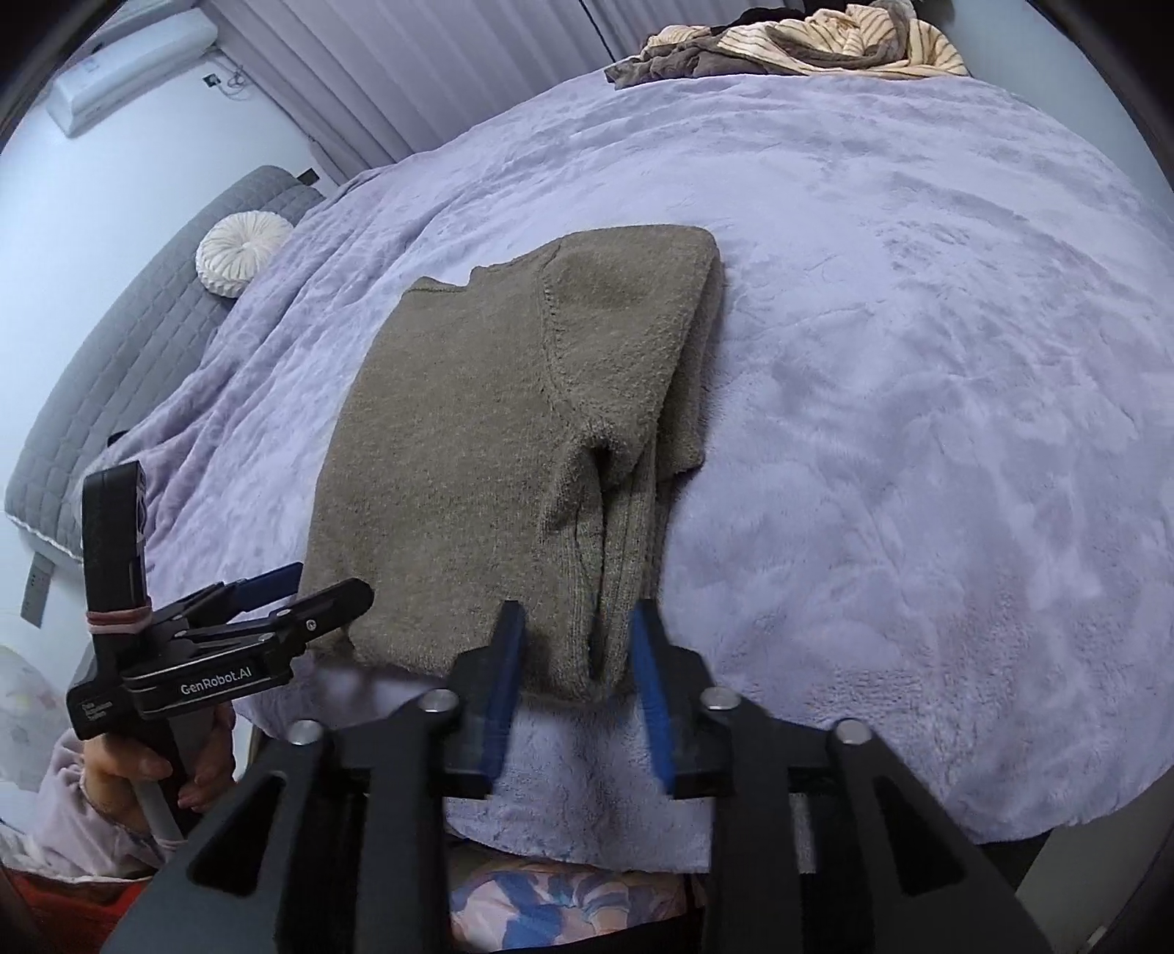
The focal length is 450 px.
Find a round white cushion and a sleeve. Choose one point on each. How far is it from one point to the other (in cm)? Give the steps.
Round white cushion: pixel (241, 257), depth ~ 95.8 cm
Sleeve: pixel (624, 346), depth ~ 16.9 cm
Difference across the image ~ 126.1 cm
Depth difference = 95.8 - 16.9 = 78.9 cm
Straight-line distance = sqrt(difference across the image**2 + depth difference**2) = sqrt(126.1**2 + 78.9**2) = 148.7 cm
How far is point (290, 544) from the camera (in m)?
0.298
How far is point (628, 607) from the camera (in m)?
0.133
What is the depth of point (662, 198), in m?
0.317
